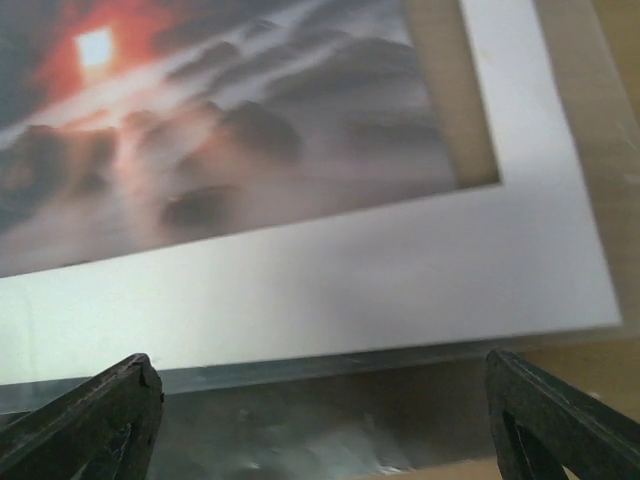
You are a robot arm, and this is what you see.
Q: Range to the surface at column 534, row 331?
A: about 5.1 in
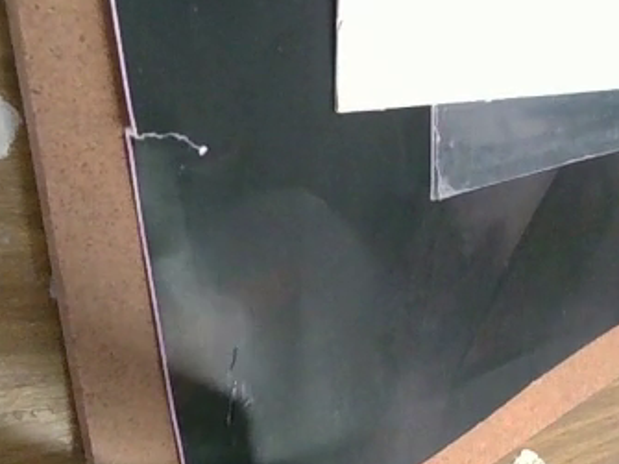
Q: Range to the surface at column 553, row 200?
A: about 5.7 in
